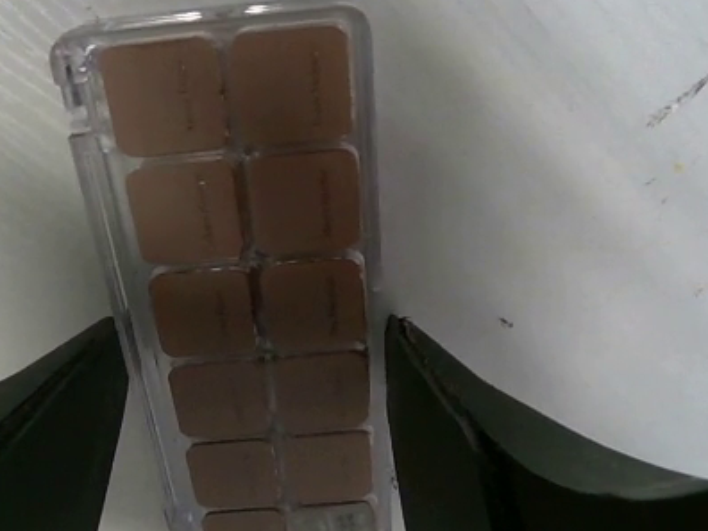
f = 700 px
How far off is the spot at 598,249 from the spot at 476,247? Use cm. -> The 3D distance between the spot at 476,247 and the spot at 598,249 comes to 2.5 cm.
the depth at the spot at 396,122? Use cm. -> The spot at 396,122 appears at a camera distance of 12.9 cm.
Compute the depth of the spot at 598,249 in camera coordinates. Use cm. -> The spot at 598,249 lies at roughly 14.6 cm from the camera.
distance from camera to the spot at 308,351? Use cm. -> The spot at 308,351 sits 13.5 cm from the camera.
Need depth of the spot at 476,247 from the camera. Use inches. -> The spot at 476,247 has a depth from the camera of 5.6 in.
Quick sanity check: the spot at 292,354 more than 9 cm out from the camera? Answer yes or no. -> yes
